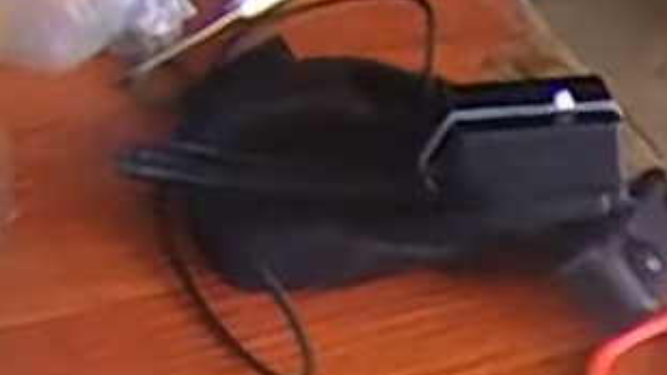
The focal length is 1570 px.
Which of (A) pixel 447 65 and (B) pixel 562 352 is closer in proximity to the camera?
(B) pixel 562 352

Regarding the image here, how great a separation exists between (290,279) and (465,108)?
11.7 cm

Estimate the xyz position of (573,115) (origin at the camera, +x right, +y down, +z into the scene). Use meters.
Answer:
(0.111, -0.034, 0.736)

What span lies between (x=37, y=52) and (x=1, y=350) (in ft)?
0.594

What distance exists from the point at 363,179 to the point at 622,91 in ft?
1.892

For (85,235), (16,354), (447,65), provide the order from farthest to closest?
(447,65) → (85,235) → (16,354)

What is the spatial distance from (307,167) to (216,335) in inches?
4.12

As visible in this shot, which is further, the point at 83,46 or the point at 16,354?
the point at 83,46

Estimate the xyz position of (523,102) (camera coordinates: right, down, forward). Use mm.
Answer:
(91, -41, 759)

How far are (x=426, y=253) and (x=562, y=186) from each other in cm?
7.3

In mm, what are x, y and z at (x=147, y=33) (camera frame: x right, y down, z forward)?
(-101, -84, 845)

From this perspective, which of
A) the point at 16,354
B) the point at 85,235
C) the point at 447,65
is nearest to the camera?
the point at 16,354

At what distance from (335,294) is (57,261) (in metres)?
0.139

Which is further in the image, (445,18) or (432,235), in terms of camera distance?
(445,18)

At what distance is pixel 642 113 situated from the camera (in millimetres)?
1303

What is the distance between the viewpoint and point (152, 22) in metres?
0.842

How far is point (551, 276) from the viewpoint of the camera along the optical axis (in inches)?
29.73

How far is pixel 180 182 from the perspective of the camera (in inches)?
30.34

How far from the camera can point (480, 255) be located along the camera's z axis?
760 millimetres

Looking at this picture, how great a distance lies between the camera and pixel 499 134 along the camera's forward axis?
2.417ft

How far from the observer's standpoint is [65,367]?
70.6 cm

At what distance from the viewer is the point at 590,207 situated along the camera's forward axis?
74.2 cm

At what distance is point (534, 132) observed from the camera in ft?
2.415
